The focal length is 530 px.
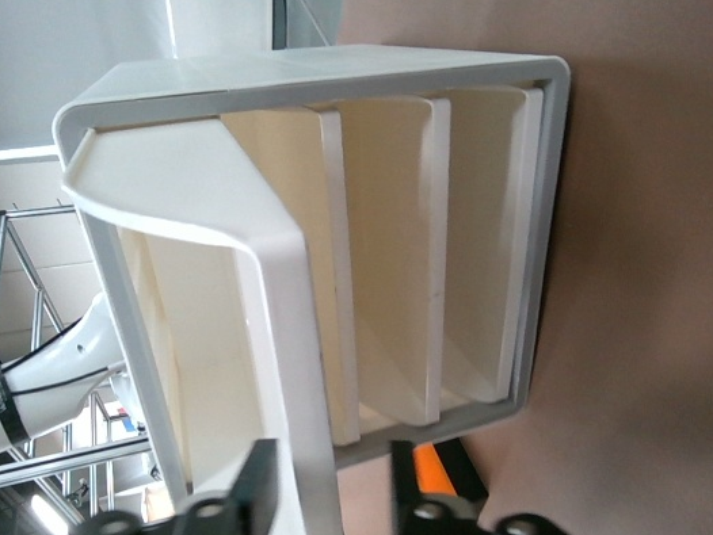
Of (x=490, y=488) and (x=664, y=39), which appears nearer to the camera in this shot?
(x=664, y=39)

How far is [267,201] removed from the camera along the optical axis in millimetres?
154

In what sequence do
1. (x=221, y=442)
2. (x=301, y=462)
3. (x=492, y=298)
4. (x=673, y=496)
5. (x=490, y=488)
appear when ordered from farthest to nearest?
1. (x=490, y=488)
2. (x=492, y=298)
3. (x=221, y=442)
4. (x=673, y=496)
5. (x=301, y=462)

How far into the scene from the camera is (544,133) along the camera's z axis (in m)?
0.340

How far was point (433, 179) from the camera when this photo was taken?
335 millimetres

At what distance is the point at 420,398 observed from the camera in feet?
1.350

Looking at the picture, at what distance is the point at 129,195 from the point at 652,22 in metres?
0.271

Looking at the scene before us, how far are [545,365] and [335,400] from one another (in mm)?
164

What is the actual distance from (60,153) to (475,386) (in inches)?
13.43

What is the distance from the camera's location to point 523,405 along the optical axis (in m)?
0.436

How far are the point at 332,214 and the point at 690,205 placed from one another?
0.193 meters

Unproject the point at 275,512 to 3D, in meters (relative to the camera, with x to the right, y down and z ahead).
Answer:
(-0.025, 0.076, 0.159)

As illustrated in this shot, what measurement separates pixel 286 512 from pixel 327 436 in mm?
31

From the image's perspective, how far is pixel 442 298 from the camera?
0.370 m

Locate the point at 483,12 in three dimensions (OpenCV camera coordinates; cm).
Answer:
(9.9, -19.8, 41.3)

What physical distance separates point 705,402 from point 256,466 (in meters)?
0.250

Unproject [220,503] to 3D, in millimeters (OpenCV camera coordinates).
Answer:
(-32, 56, 121)

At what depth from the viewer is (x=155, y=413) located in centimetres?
29.8

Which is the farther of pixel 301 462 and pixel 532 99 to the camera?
pixel 532 99

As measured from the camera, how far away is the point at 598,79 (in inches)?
12.32

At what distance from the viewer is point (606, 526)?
1.176 ft

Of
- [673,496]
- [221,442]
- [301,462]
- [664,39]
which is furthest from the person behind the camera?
[221,442]

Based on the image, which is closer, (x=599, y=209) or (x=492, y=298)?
(x=599, y=209)
